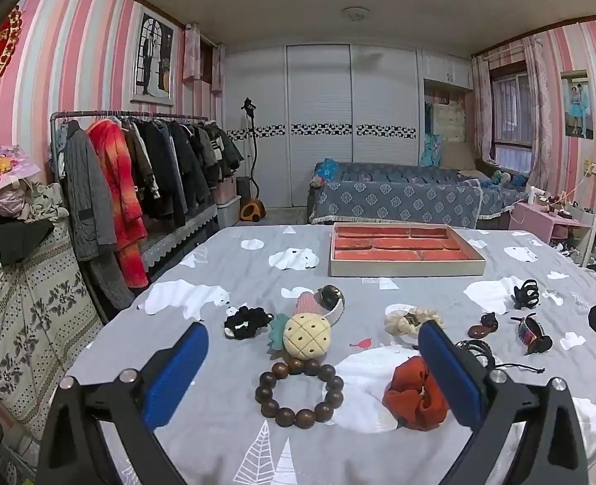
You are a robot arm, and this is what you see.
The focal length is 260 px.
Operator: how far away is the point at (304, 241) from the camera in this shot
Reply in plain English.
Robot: In camera coordinates, the point at (304, 241) has a depth of 65.5 centimeters.
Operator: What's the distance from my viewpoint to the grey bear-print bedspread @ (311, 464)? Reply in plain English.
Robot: The camera's distance to the grey bear-print bedspread @ (311, 464) comes out to 16.3 centimeters.
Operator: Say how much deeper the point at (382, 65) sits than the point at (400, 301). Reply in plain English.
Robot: How much farther the point at (382, 65) is than the point at (400, 301) from the camera: 254.3 centimeters.
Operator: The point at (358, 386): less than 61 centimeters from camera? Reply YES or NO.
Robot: YES
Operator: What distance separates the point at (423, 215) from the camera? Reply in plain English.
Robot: In camera coordinates, the point at (423, 215) has a depth of 172.3 centimeters.
